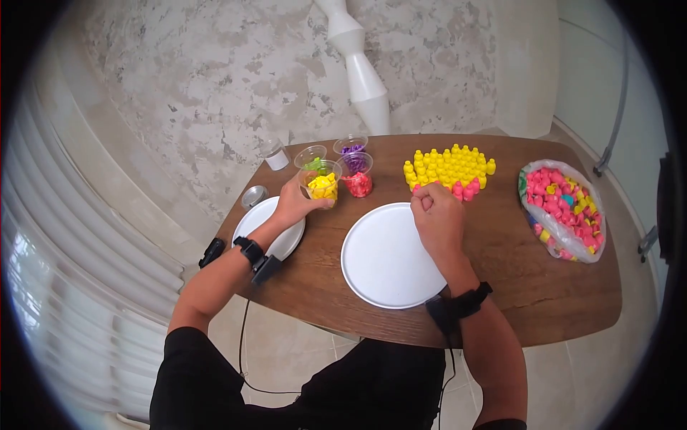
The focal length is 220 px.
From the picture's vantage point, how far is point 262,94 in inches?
45.28

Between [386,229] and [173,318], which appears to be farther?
[386,229]

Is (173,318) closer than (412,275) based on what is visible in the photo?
Yes

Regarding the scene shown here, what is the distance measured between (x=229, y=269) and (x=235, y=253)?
0.107 feet

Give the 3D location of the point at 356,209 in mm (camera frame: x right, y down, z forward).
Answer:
(47, 3, 550)

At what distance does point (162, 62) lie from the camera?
739 mm

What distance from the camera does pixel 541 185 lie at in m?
0.359

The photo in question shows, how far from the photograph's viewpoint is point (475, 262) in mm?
356

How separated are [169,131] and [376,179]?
143.5 cm

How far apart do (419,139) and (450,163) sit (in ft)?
0.555

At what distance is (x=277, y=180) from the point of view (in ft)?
2.425

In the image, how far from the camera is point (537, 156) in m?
0.463

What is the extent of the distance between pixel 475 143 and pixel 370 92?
62.8 cm

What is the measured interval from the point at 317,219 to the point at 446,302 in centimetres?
36.4

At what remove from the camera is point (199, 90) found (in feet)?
3.254

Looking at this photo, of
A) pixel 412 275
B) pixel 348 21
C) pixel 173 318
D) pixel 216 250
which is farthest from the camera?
pixel 348 21

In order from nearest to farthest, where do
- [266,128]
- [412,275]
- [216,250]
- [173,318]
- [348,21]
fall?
[173,318]
[412,275]
[216,250]
[348,21]
[266,128]

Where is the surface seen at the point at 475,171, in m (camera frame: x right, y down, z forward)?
(0.328, -0.087, 0.448)

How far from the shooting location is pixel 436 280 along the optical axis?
0.354 meters

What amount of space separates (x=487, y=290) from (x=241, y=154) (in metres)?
1.547

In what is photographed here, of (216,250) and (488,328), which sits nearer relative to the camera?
(488,328)

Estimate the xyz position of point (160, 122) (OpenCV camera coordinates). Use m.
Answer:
(-1.196, -0.574, 1.032)

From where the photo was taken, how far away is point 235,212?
0.686m
